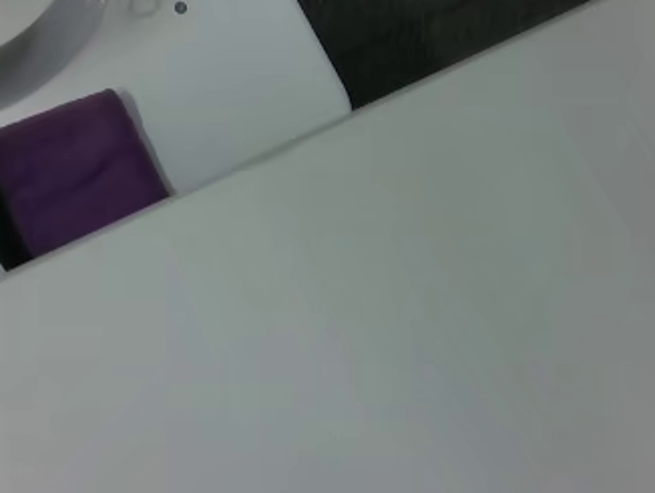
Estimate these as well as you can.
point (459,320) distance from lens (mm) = 202
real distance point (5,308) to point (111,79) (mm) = 548
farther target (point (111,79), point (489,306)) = point (111,79)
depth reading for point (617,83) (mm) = 216
